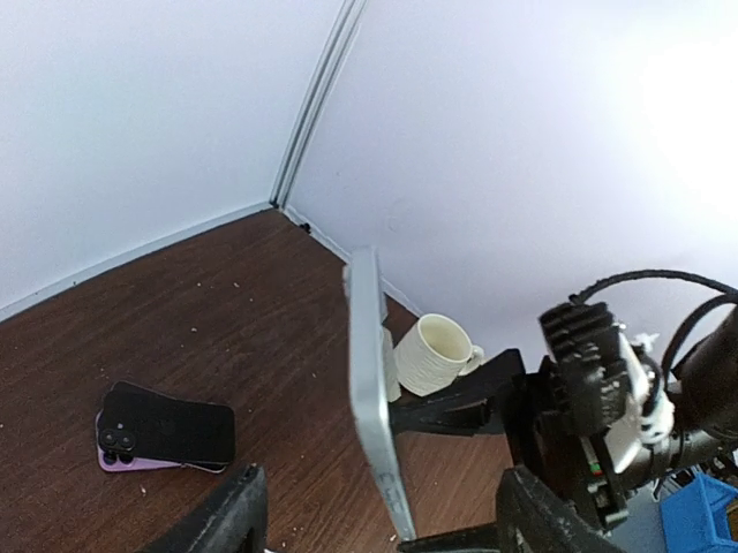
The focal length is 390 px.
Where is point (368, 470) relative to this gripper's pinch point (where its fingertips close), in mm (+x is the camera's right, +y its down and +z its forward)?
(-14, 167, 339)

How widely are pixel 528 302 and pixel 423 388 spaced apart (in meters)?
0.26

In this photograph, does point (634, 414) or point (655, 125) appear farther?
point (655, 125)

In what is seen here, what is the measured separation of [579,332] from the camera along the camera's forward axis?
11.5cm

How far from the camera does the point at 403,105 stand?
0.62 meters

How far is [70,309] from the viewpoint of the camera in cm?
39.6

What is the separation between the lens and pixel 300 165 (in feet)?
2.52

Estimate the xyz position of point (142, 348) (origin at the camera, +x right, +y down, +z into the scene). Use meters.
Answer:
(-0.292, 0.075, 0.415)

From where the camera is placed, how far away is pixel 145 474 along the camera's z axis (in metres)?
0.31

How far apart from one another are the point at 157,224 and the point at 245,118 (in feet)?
0.73

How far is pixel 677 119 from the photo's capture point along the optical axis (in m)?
0.42

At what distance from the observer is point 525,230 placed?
0.61m

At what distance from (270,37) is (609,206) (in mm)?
585

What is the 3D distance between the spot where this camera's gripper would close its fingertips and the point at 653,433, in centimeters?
11.7

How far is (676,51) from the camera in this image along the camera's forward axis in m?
0.38

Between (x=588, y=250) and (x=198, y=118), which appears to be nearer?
(x=198, y=118)

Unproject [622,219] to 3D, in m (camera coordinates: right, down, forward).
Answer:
(0.379, -0.107, 0.518)

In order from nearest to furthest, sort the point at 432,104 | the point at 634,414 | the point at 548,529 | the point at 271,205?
1. the point at 548,529
2. the point at 634,414
3. the point at 432,104
4. the point at 271,205

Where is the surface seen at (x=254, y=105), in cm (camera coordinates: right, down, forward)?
(-20.6, -30.1, 57.1)

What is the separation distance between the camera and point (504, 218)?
61.5 cm

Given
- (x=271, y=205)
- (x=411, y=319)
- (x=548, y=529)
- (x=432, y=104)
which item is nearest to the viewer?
(x=548, y=529)

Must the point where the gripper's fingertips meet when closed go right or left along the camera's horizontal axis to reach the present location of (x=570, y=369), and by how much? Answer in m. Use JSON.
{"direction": "right", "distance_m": 0.058}

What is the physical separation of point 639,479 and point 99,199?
61.4 centimetres

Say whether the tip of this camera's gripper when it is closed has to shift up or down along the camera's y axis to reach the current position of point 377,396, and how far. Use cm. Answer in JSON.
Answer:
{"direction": "up", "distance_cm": 2.8}

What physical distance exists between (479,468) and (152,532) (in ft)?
1.38

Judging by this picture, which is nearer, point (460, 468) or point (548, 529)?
point (548, 529)

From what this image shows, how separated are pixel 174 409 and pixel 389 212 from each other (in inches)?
19.89
